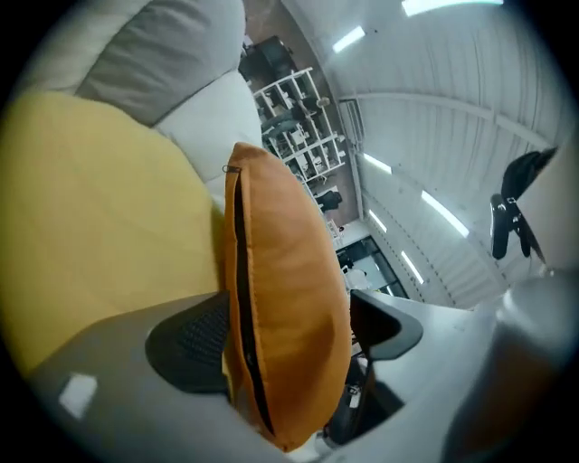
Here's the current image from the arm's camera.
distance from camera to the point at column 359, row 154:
4.0 m.
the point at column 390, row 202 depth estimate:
3.9 m.
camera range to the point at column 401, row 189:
3.1 m.
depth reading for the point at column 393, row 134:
2.3 m.
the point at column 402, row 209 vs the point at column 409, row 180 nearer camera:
The point at column 409, row 180.
